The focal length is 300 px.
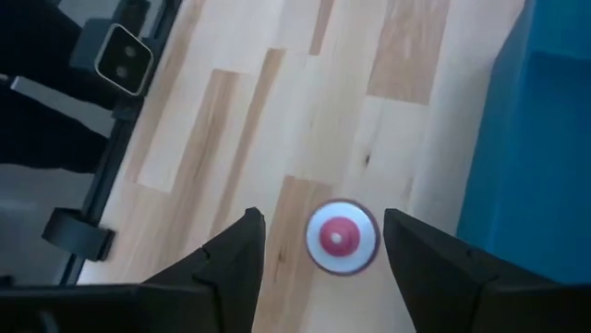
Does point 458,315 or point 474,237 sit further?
point 474,237

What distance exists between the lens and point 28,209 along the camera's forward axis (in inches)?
48.64

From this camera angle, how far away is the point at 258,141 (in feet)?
0.775

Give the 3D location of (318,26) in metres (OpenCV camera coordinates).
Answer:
(0.018, -0.118, 0.249)

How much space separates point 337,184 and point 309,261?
0.190 feet

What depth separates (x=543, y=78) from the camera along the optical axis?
0.684 ft

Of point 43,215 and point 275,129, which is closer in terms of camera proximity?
point 275,129

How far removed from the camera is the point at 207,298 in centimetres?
5.4

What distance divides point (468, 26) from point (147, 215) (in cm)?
29.2

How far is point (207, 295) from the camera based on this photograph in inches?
2.15

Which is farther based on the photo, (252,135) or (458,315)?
(252,135)

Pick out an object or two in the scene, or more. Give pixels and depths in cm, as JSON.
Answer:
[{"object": "tray wall", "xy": [545, 139], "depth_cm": 20.1}]

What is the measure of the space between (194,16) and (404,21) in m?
0.186

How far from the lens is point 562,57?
20.9 centimetres

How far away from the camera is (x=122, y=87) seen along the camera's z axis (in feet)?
0.775

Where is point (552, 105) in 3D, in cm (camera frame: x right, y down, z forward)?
(17.6, -4.3, 20.4)

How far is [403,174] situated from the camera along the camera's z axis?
0.212 m

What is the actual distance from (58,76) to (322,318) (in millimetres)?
799
